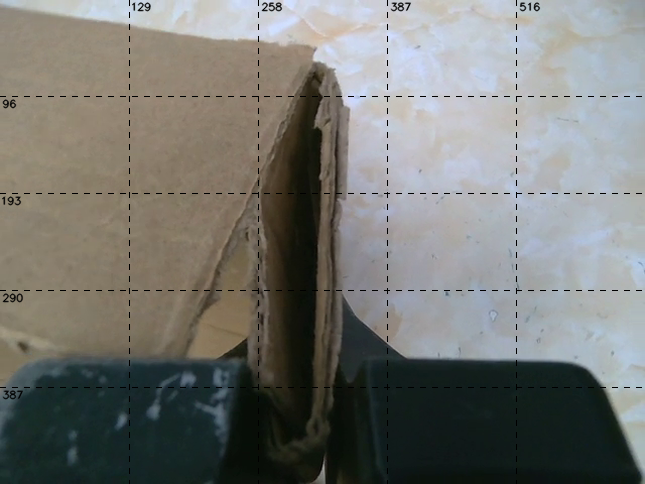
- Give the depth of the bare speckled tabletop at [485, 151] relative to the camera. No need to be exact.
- Somewhere near 24 cm.
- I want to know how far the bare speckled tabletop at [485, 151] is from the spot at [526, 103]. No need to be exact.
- Just about 4 cm.
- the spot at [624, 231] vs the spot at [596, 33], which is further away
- Farther: the spot at [596, 33]
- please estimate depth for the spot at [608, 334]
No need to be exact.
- I'd say 20 cm.
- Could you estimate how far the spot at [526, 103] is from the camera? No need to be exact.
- Its depth is about 24 cm.
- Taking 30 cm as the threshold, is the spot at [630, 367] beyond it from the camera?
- No
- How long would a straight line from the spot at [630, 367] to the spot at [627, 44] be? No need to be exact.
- Close to 19 cm.
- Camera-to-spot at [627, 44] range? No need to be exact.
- Somewhere near 24 cm.
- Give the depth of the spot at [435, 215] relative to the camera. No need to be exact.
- I'd estimate 23 cm.
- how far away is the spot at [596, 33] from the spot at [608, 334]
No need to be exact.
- Around 19 cm, point to point.
